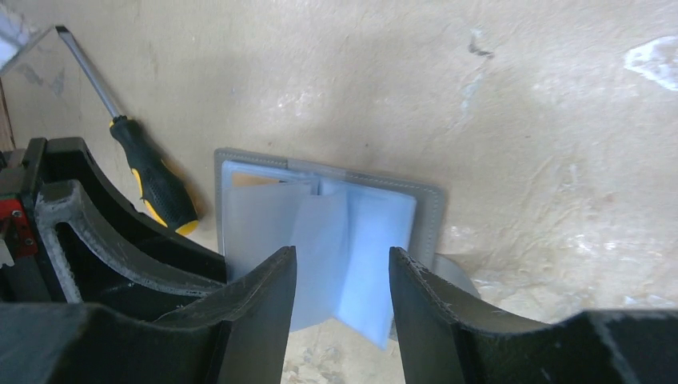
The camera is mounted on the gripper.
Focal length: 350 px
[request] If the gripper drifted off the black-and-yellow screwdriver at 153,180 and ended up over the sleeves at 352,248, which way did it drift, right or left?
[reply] right
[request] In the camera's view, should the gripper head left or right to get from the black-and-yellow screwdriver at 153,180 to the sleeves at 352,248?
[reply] right
